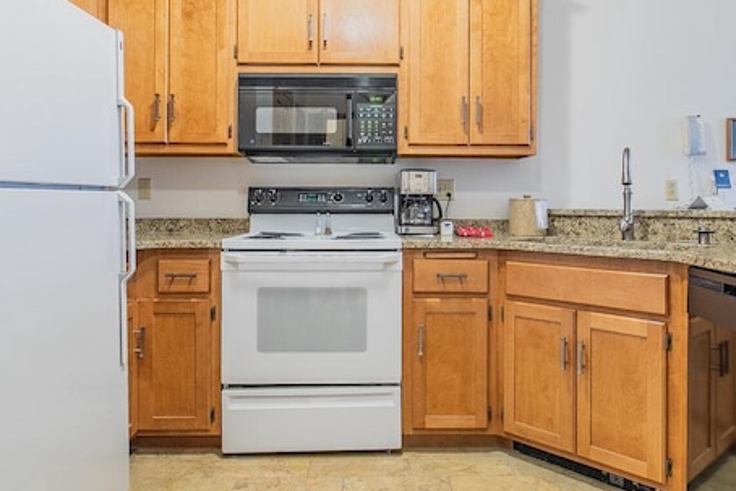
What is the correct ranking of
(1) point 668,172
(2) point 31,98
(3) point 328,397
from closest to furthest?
(2) point 31,98, (3) point 328,397, (1) point 668,172

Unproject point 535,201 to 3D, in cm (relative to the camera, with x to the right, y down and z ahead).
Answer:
(83, -22, 312)

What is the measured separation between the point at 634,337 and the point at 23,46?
2013 millimetres

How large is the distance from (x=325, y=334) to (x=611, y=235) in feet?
4.80

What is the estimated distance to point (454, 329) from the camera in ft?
9.05

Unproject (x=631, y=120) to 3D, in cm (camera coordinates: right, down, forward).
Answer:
(137, -65, 327)

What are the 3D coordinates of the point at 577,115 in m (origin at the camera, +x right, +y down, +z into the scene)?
(1.09, -0.67, 3.28)

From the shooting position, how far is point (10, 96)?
1.55 m

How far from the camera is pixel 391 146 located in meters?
3.00

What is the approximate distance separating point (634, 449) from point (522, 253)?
2.83ft

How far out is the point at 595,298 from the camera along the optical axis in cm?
232

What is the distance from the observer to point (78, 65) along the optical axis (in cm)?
187

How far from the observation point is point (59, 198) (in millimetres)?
1758

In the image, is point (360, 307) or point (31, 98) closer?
point (31, 98)

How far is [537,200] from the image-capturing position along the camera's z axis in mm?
3150

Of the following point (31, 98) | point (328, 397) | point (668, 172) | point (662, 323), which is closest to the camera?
point (31, 98)

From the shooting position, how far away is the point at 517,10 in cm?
294

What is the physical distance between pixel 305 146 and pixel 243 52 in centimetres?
51

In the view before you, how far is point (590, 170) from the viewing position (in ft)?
10.8

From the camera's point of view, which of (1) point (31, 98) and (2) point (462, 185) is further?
(2) point (462, 185)

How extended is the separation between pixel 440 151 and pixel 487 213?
0.49 m

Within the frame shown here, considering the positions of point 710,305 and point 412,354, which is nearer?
point 710,305

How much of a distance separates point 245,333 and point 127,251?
61 centimetres
